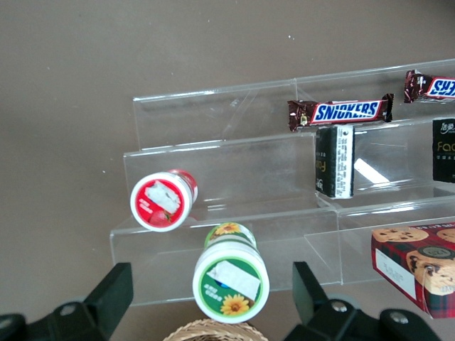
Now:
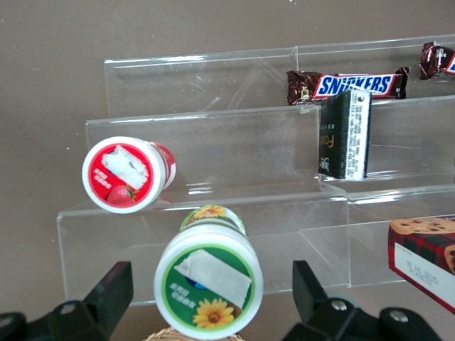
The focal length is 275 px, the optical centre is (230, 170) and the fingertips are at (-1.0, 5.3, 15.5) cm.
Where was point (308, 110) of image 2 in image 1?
[306, 137]
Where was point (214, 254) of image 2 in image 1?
[234, 263]
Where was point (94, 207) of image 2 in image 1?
[137, 226]
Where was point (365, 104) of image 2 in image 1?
[349, 136]
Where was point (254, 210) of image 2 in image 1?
[262, 225]
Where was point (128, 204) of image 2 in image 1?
[165, 224]
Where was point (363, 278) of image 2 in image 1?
[353, 276]
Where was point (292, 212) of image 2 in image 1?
[293, 226]
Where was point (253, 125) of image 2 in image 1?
[260, 152]
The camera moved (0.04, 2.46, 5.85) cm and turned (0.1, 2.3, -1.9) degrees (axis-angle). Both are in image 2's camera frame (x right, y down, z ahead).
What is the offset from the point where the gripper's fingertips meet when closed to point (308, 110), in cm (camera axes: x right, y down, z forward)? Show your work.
Same point in image 1: (306, 137)
Lens distortion: small
Without the rotation = (306, 137) rotated by (-0.1, -2.3, 1.9) degrees = (295, 140)
Shift in y = 140 - 110 = 30 px
Pixels from centre = 140 - 170 = -30 px
Depth = (focal length * move down - pixels from centre * move ahead) / shift = (275 * 2.46 - (-30) * 5.85) / 30 = (676.5 - (-175.5)) / 30 = 852 / 30 = 28.4 cm
Right of the camera = (x - centre x) * depth / focal length = (308 - 230) * 28.4 / 275 = 8.1 cm
Down from the camera = (y - centre y) * depth / focal length = (110 - 170) * 28.4 / 275 = -6.2 cm
From the fingertips = (right, down, depth) - fingertips = (8.1, -6.2, 28.4) - (-1.0, 5.3, 15.5) = (9.1, -11.5, 12.9) cm
Is that point where the fingertips would close? no
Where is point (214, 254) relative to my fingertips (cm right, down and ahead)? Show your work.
Same point in image 1: (234, 263)
Lens distortion: small
Without the rotation = (234, 263) rotated by (-0.1, -2.3, 1.9) degrees = (220, 263)
Shift in y = 263 - 254 = 9 px, too small to triangulate
Depth by eye: about 13.2 cm
Right of the camera = (x - centre x) * depth / focal length = (214 - 230) * 13.2 / 275 = -0.8 cm
Down from the camera = (y - centre y) * depth / focal length = (254 - 170) * 13.2 / 275 = 4.0 cm
From the fingertips = (right, down, depth) - fingertips = (-0.8, 4.0, 13.2) - (-1.0, 5.3, 15.5) = (0.2, -1.3, -2.3) cm
Is that point where the fingertips would close? maybe
